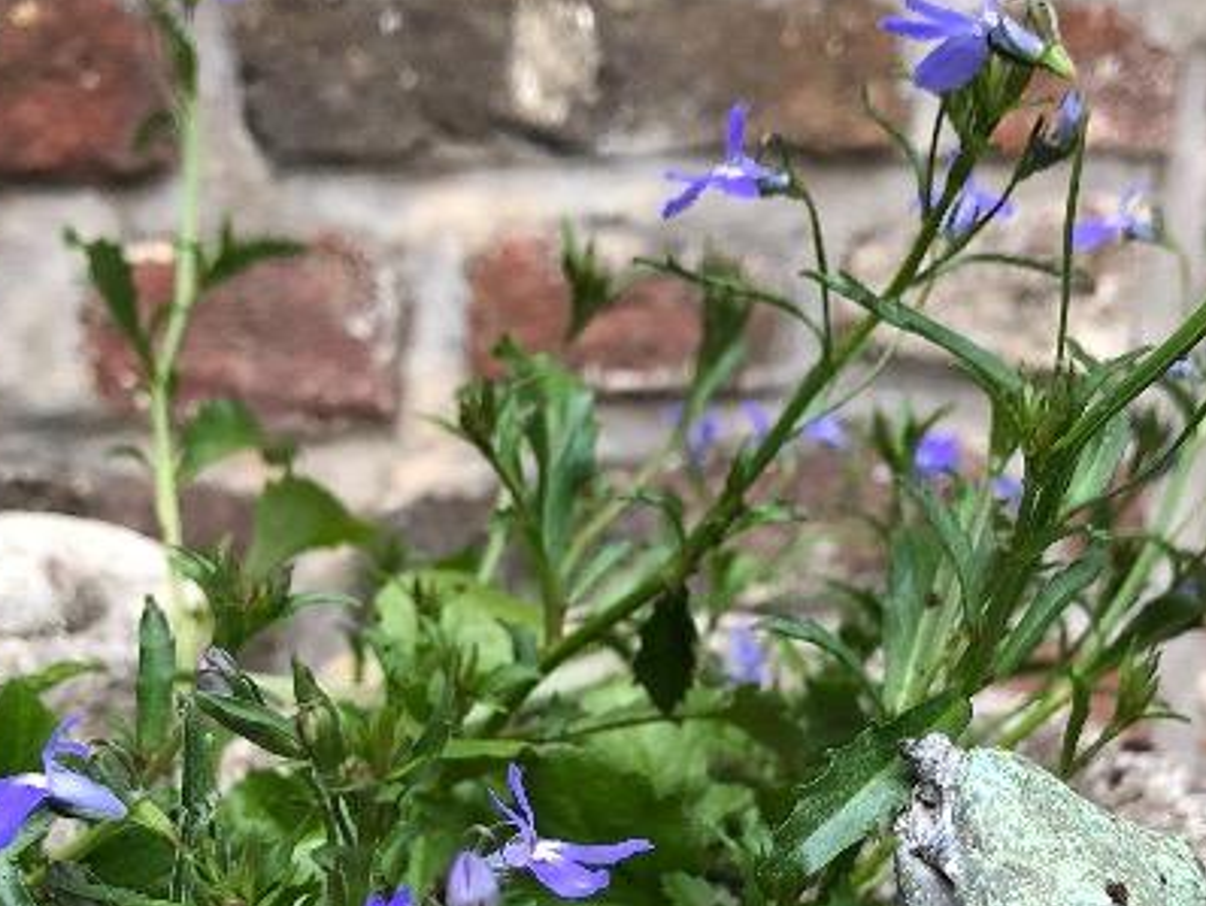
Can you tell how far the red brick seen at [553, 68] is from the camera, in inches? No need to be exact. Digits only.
38
